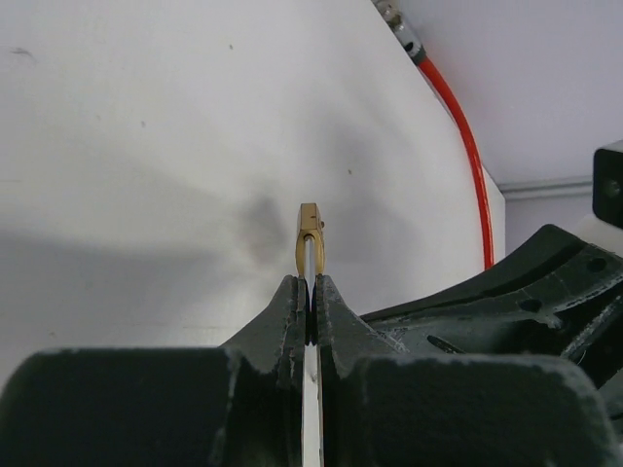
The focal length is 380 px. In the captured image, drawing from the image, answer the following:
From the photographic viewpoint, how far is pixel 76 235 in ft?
0.41

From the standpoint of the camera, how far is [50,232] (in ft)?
0.39

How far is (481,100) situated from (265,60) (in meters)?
0.37

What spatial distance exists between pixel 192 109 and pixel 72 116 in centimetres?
4.9

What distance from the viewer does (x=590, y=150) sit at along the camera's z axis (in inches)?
22.33

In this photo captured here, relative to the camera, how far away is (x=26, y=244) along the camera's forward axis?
11.2 cm

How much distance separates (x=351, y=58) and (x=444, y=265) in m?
0.25

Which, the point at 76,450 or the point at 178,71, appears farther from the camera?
the point at 178,71

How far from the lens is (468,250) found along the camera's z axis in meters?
0.50

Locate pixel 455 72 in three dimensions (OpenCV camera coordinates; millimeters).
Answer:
(160, -184, 423)

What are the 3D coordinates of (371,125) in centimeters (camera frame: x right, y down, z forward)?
(4.6, -8.6, 29.2)

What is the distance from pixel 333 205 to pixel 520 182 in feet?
2.00

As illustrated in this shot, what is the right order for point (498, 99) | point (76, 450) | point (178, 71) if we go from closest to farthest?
1. point (76, 450)
2. point (178, 71)
3. point (498, 99)

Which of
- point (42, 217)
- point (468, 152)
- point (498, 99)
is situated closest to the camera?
point (42, 217)

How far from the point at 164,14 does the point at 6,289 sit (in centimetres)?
11.7

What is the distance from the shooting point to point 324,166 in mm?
240

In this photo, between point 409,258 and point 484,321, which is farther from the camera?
point 409,258

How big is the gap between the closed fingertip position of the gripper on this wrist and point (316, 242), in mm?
21

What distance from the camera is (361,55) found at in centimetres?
28.5

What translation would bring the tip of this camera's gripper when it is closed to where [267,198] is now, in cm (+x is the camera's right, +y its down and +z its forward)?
(-2.3, -3.8, 4.8)

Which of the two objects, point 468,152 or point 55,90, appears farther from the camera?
point 468,152

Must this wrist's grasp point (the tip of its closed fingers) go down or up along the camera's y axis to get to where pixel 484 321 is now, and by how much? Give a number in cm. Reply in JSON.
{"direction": "down", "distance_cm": 2.0}

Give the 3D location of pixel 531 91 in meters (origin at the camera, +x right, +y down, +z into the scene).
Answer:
(0.258, -0.171, 0.443)

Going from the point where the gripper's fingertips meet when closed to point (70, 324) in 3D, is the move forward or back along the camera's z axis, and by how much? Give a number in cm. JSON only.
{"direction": "back", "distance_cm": 2.8}

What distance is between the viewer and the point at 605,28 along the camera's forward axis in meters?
0.34

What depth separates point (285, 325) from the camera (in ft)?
0.30

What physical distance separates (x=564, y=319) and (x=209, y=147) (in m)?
0.17
